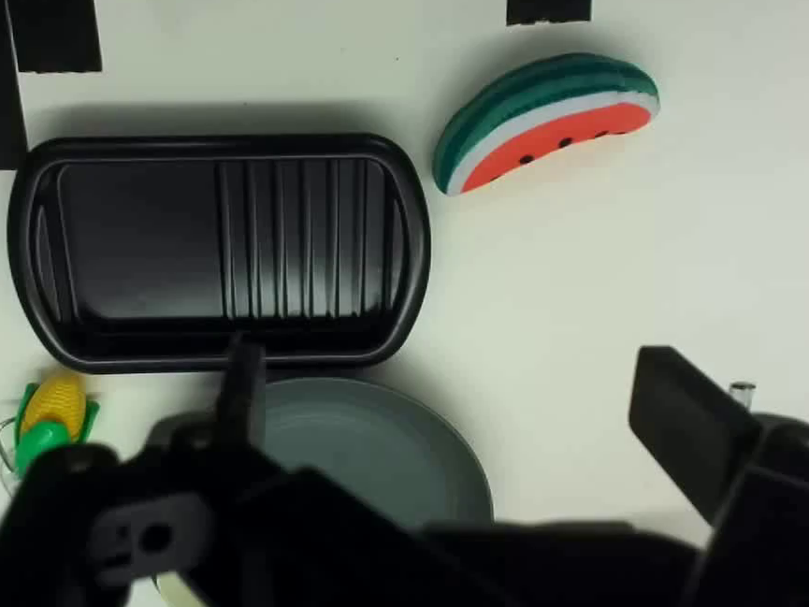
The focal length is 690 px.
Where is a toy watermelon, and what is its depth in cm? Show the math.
Location: (574, 98)
Endpoints: (436, 150), (645, 74)
Size in the image = √((645 - 436)² + (150 - 74)²) = 222 px
True size ≈ 12.3 cm
Depth = focal length · true size / size in the image = 690 · 12.3 / 222 = 38.2 cm
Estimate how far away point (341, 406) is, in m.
0.484
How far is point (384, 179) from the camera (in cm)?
42.4
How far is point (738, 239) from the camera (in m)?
0.456
